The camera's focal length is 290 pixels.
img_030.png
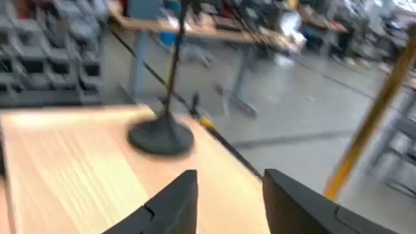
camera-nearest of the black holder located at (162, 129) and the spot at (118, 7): black holder located at (162, 129)
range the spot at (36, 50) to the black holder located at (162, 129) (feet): 6.0
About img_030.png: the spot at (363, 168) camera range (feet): 8.1
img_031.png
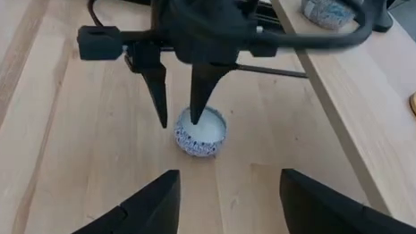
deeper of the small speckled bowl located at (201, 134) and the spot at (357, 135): small speckled bowl located at (201, 134)
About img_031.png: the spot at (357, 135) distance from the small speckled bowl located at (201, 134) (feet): 0.5
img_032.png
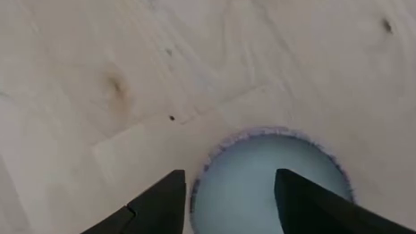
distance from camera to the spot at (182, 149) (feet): 0.5
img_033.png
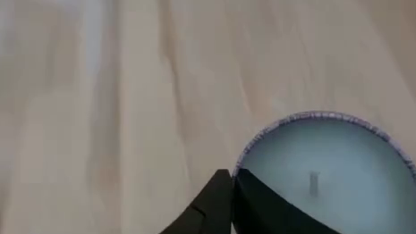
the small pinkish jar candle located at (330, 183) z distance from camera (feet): 0.4
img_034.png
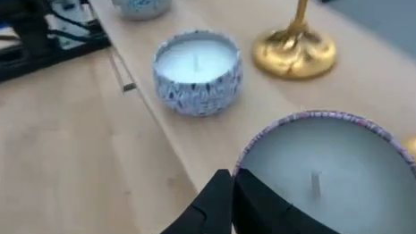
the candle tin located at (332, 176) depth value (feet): 0.4
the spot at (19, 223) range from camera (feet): 1.0
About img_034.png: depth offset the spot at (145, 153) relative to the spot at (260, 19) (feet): 0.3
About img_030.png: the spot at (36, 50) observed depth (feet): 5.8
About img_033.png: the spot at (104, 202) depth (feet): 0.6
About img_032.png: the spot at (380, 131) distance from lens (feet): 0.4
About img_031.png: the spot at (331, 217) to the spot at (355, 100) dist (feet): 0.7
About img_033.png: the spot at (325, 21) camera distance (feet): 0.7
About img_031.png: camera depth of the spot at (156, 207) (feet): 0.2
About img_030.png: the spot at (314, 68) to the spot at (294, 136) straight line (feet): 9.9
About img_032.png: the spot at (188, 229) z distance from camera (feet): 0.5
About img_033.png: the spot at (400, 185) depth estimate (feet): 0.3
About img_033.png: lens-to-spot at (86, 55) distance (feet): 0.9
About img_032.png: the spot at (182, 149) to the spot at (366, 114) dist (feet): 0.3
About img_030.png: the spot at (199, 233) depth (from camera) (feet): 0.6
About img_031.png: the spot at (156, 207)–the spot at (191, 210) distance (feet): 0.8
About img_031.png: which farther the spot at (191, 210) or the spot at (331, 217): spot at (191, 210)
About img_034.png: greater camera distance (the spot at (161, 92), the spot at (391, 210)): spot at (161, 92)
